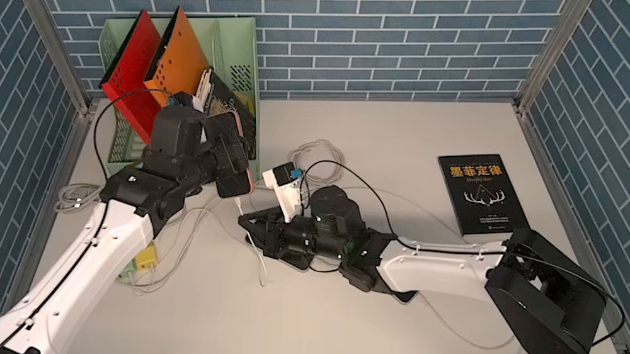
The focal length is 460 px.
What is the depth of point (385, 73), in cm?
120.2
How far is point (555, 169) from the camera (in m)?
1.155
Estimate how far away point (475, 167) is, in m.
1.086
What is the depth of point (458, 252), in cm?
56.6
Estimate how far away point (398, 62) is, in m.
1.179
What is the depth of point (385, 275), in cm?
63.9
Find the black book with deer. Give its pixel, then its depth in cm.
(485, 177), 106.2 cm
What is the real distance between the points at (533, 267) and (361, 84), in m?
0.767
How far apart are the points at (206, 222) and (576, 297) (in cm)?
69.5
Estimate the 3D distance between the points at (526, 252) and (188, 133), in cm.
42.1
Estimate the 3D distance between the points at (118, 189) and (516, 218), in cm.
83.9
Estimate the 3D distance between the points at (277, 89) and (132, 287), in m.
0.612
